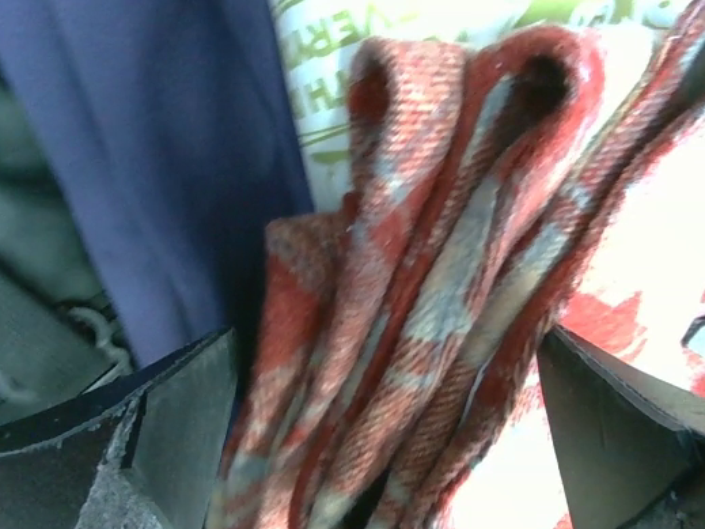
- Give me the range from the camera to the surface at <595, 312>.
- Around 15 centimeters
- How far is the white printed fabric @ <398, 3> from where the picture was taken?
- Around 12 centimeters
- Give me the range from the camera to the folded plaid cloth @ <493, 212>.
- Around 12 centimeters
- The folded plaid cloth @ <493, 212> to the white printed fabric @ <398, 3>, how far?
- Around 5 centimeters
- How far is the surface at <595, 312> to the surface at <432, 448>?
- Around 6 centimeters
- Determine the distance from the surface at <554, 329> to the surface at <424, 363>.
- Around 3 centimeters
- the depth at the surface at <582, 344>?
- Around 12 centimeters
